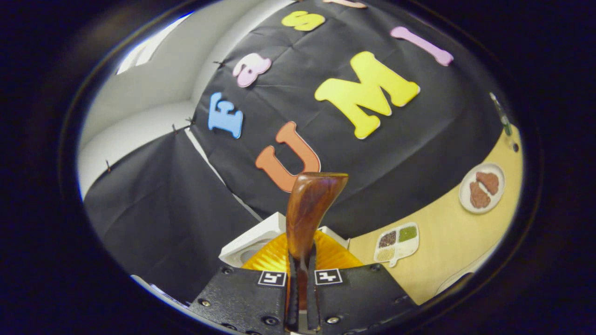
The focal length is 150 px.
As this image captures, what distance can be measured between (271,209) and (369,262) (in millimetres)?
593

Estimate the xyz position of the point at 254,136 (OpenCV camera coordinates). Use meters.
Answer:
(-0.230, -0.207, 0.743)

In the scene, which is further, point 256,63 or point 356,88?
point 256,63

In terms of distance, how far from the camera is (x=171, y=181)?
695 mm

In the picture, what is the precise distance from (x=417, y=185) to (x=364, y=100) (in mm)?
438

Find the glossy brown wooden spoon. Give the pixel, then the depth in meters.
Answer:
(310, 210), 0.081 meters

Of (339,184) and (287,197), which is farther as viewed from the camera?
(287,197)

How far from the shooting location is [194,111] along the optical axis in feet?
2.910

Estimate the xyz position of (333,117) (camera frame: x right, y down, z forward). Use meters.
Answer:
(0.139, -0.240, 0.555)

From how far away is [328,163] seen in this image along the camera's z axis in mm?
610

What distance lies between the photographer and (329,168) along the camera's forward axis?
614mm

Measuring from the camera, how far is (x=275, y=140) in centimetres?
70.3

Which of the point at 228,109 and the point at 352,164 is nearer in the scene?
the point at 352,164

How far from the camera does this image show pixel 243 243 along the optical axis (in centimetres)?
19.4

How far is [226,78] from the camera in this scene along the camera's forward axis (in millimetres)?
696

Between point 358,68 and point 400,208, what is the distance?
68.6 cm

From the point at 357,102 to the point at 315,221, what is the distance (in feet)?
1.865

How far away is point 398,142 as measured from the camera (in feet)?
1.515
